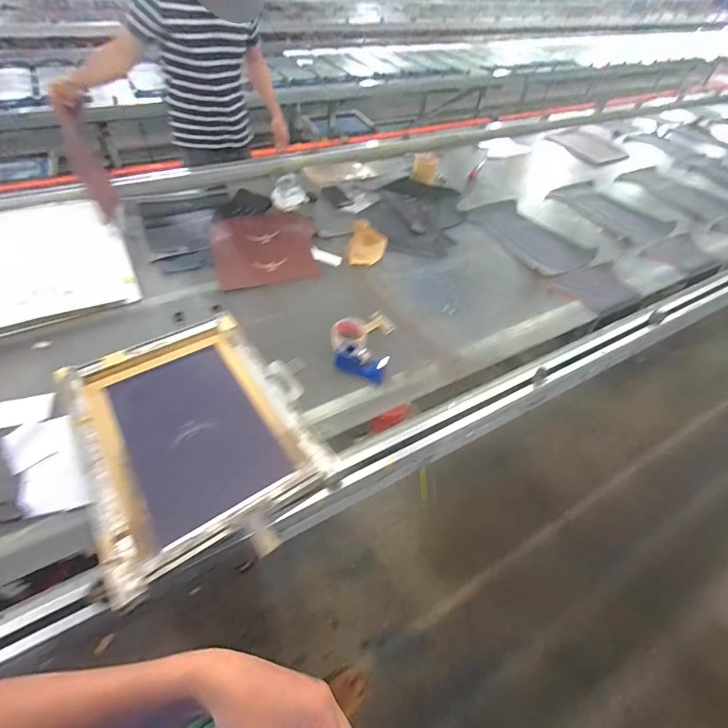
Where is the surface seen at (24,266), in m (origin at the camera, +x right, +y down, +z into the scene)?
(-0.928, -0.267, 1.055)

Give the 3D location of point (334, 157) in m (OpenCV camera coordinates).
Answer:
(-0.127, -0.894, 1.669)

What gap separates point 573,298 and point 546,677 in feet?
3.717

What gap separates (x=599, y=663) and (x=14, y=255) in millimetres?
2062

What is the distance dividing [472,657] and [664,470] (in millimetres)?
1175

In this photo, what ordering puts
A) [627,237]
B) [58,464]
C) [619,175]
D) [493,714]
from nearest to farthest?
[58,464] < [493,714] < [627,237] < [619,175]

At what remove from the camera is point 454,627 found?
1.221m

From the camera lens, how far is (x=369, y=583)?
4.306 feet

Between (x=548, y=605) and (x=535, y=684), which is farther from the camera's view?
(x=548, y=605)

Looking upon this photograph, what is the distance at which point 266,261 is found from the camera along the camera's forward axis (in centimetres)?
120.9

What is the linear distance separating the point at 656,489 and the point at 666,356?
2.392ft

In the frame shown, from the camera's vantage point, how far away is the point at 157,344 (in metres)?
0.942

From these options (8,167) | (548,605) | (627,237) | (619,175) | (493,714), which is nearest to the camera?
(493,714)

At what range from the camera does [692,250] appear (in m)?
1.381

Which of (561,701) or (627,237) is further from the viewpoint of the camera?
(627,237)

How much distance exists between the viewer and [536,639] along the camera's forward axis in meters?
1.193

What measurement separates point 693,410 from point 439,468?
4.197 ft

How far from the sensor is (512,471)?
5.347ft

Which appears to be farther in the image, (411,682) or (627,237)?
(627,237)

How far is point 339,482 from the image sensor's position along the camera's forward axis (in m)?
0.741

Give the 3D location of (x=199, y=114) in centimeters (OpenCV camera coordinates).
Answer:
(-64.1, -97.3, 150.3)

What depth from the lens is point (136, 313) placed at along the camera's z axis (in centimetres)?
102.2

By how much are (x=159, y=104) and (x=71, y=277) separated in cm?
144.1
